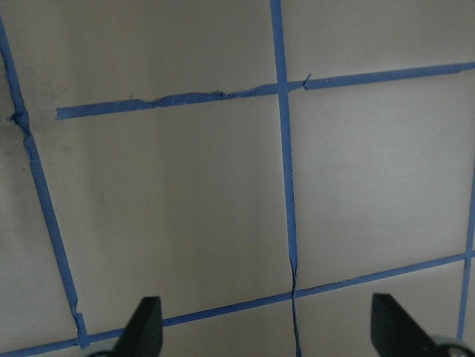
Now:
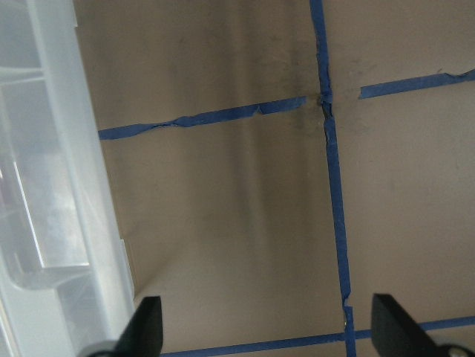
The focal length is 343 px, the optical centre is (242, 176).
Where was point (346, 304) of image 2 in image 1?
[75, 311]
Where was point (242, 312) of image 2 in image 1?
out of view
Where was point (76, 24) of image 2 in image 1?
out of view
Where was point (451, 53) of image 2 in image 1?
[140, 81]
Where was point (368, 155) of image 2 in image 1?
[74, 173]
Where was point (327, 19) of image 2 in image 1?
[11, 42]
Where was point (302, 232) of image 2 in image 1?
[18, 246]
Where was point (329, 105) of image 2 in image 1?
[26, 124]
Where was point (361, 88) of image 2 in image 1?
[57, 110]
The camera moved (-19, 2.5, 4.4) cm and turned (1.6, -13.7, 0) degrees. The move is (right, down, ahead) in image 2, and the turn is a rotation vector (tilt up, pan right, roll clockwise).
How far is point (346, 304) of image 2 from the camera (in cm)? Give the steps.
Same point in image 1: (75, 311)
Lens distortion: small
Without the rotation = (75, 311) rotated by (-1.6, 13.7, 0) degrees = (166, 311)
Disparity in x = 166 − 346 = -180 px
Pixels from centre = 166 − 242 = -76 px
Depth = (focal length × move right − pixels from centre × move ahead) / disparity = (343 × (-19) − (-76) × 4.4) / (-180) = (-6517 − (-334.4)) / (-180) = -6182.6 / (-180) = 34.3 cm
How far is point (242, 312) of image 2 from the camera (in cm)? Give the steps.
Same point in image 1: out of view, so can't triangulate
Estimated depth ≈ 35.0 cm
